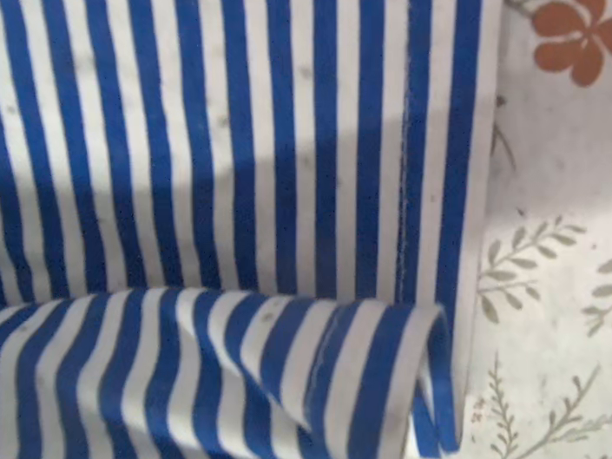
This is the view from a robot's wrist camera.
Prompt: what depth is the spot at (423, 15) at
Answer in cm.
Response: The depth is 10.4 centimeters.

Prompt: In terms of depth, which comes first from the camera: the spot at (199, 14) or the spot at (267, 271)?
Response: Going with the spot at (199, 14).

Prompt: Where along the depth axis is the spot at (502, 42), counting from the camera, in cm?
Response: It's 10.6 centimeters away.

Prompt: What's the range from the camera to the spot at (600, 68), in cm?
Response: About 10.3 centimeters.

